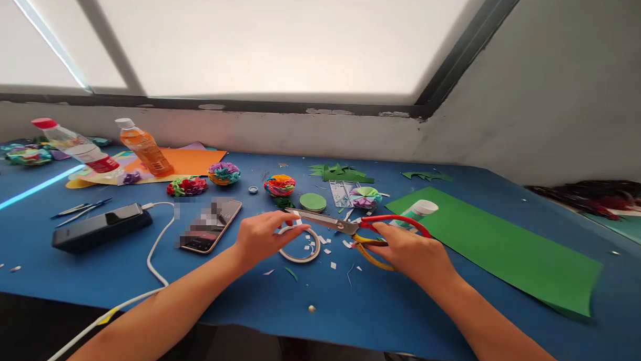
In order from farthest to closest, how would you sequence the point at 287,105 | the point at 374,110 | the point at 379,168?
the point at 379,168
the point at 374,110
the point at 287,105

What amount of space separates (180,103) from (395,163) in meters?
0.854

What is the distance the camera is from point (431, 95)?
591mm

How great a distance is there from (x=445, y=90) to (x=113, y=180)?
104.5 centimetres

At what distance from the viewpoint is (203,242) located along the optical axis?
0.915 ft

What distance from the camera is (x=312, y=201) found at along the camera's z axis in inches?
16.62

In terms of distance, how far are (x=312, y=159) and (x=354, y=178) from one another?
7.45 inches

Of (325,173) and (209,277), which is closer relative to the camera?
(209,277)

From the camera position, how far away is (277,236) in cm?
23.8

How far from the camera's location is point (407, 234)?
0.293 metres

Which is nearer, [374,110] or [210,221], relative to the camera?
[210,221]

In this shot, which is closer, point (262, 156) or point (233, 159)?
point (233, 159)

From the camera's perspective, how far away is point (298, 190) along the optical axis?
46.7 centimetres

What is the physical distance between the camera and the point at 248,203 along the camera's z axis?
40.1 centimetres

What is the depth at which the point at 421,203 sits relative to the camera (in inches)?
14.36

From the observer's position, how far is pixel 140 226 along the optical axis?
275 millimetres

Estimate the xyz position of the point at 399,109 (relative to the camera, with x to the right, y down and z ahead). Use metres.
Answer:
(0.237, -0.298, 0.606)

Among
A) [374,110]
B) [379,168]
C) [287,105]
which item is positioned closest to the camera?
[287,105]

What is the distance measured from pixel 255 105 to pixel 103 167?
52.5 centimetres

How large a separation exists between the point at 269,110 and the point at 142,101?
1.579 ft

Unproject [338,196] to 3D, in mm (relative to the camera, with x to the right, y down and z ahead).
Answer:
(43, 56, 482)

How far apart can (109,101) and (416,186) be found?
3.714 ft

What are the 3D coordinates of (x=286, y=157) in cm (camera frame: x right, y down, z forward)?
(-13.2, -11.8, 64.3)
